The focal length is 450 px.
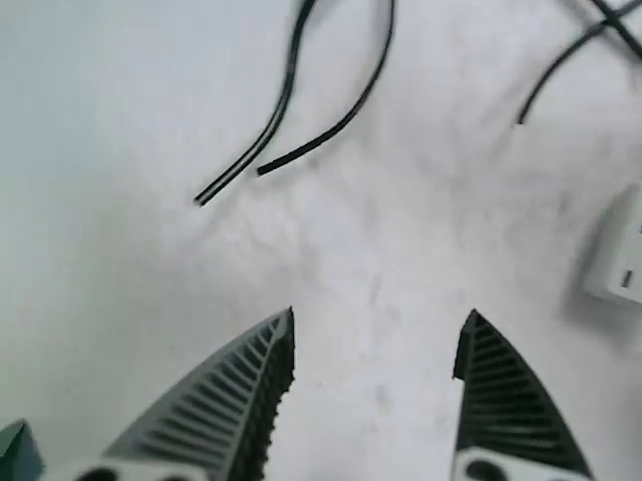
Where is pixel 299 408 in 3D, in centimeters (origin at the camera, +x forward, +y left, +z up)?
(21.4, 1.1, -7.8)

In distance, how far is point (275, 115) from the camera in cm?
22.6

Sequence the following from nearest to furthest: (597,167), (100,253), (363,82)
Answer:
(597,167)
(363,82)
(100,253)

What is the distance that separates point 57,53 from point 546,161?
26.6 centimetres

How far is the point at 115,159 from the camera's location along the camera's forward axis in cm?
24.5

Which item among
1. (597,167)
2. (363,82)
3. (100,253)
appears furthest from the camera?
(100,253)

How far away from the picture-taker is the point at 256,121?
0.754 feet

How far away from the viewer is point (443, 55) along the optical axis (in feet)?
0.700

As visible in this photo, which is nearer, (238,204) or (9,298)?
(238,204)

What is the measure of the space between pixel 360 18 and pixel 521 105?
0.088 meters

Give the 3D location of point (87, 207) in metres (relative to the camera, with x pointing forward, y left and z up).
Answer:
(0.246, 0.127, 0.018)

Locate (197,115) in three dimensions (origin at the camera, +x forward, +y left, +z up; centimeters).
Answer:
(23.7, 6.5, 6.6)

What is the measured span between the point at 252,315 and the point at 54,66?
7.22 inches

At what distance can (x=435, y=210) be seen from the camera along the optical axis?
0.208 m

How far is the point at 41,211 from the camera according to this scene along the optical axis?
25.2 centimetres

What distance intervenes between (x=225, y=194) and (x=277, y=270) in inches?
1.87

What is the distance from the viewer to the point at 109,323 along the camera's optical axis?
9.38 inches

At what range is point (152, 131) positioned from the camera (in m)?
0.242

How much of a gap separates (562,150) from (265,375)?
16.9cm

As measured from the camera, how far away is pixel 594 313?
0.191 m

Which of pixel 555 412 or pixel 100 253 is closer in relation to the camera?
pixel 555 412

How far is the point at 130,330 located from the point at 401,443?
14.5cm
